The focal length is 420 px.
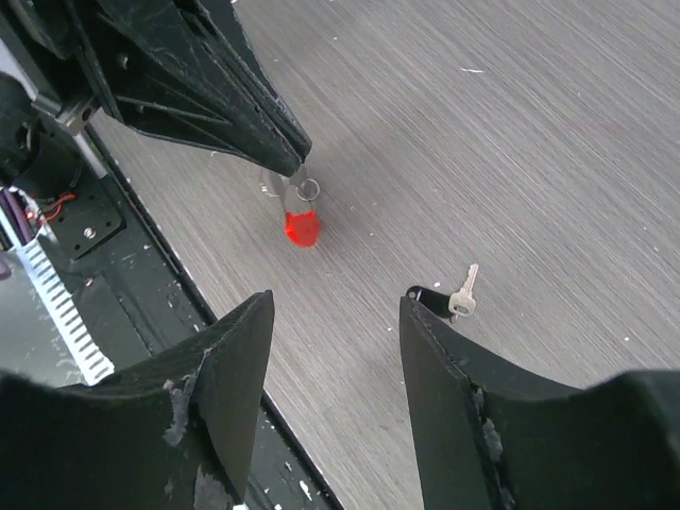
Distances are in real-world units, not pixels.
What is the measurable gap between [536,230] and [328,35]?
316 millimetres

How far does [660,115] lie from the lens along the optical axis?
0.414 metres

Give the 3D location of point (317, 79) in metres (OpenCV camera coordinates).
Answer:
(-0.028, -0.197, 0.465)

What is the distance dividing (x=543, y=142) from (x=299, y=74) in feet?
0.896

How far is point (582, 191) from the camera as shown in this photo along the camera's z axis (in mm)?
404

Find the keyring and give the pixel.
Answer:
[303,221]

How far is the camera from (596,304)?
37.7 centimetres

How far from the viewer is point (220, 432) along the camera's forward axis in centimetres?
8.7

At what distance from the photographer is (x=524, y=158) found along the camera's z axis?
1.371 ft

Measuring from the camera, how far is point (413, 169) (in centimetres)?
42.7

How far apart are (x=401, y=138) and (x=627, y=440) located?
42.5cm

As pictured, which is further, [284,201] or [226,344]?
[284,201]

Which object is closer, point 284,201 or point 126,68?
point 126,68

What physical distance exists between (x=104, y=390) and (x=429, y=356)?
0.219ft

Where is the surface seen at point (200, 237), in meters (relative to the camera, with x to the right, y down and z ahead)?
(-0.147, -0.018, 0.433)

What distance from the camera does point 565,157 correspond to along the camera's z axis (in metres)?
0.414

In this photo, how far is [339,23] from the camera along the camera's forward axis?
0.481 metres
